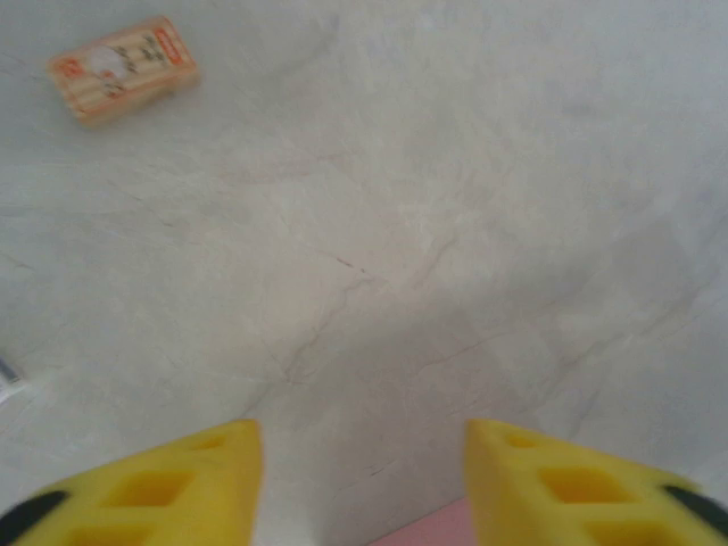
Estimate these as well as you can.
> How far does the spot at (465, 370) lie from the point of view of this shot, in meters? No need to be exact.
~0.26 meters
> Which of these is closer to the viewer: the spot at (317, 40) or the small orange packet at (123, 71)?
The small orange packet at (123, 71)
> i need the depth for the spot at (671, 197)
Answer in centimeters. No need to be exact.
~31 centimeters
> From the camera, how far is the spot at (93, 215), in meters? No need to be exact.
~0.21 meters
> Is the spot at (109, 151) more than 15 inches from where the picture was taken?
No
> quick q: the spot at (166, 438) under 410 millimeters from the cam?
Yes
